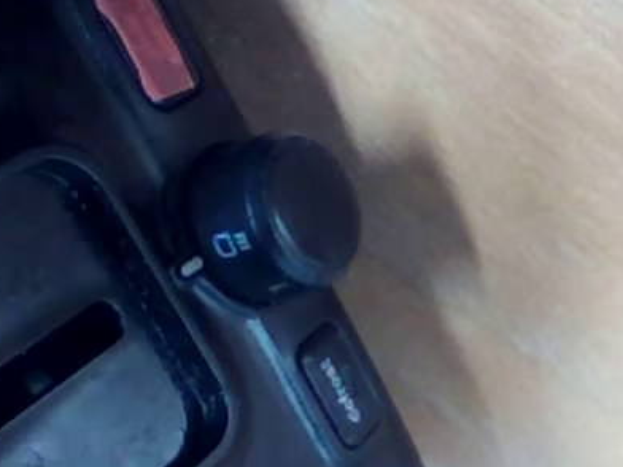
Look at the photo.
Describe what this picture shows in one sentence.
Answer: A close-up of part of a dark appliance that looks like a toaster, with a black knob, a labelled button and a reddish lever or button, on a light wood-coloured surface.
Give me the direct distance from the dial at (274, 218) to pixel (277, 70).
Answer: Approx. 8.8 centimeters
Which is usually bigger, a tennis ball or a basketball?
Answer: A basketball is usually bigger.
Depth of the dial at (274, 218) from the viewer?
Answer: Approx. 25.5 centimeters
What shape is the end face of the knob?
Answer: It is round.
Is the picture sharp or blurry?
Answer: Somewhat blurry
